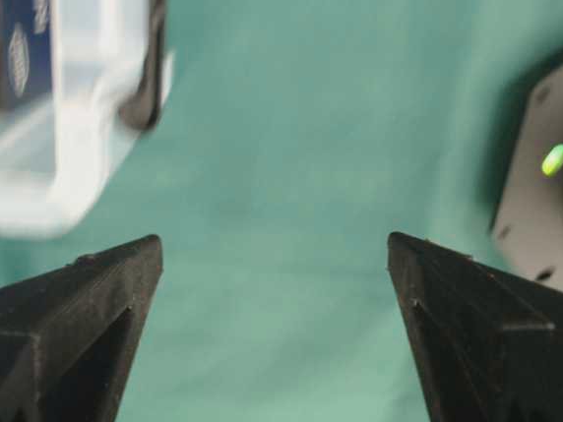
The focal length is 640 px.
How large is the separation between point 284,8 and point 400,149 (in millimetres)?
104

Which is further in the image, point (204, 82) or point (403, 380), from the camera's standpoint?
point (403, 380)

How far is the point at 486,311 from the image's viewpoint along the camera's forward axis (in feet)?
0.333

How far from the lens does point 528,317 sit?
0.097 meters

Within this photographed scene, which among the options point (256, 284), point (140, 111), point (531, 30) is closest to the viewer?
point (140, 111)

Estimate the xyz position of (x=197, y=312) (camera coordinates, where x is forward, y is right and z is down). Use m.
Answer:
(0.423, -0.056, 0.067)

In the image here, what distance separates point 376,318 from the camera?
1.384 ft

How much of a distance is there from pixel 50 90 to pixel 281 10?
0.432ft

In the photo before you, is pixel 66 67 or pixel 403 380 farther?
pixel 403 380

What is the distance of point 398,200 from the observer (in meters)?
0.390

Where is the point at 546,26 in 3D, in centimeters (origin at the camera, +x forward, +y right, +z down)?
(35.0, 14.4, -10.1)

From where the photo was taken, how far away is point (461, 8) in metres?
0.348

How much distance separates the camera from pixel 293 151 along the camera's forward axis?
38.0 centimetres

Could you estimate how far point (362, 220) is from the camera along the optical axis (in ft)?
1.298

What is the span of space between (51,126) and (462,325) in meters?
0.230

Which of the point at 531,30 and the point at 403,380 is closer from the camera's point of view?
the point at 531,30

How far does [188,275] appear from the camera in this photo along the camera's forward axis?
1.353 feet

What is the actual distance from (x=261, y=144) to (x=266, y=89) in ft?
0.107

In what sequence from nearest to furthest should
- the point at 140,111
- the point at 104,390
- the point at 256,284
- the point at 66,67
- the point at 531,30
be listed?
the point at 104,390 → the point at 66,67 → the point at 140,111 → the point at 531,30 → the point at 256,284

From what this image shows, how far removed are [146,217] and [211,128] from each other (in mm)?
71

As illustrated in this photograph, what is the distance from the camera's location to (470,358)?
0.112 meters

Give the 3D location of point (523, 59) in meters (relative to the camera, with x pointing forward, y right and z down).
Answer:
(0.357, 0.134, -0.084)

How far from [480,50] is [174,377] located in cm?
28.8
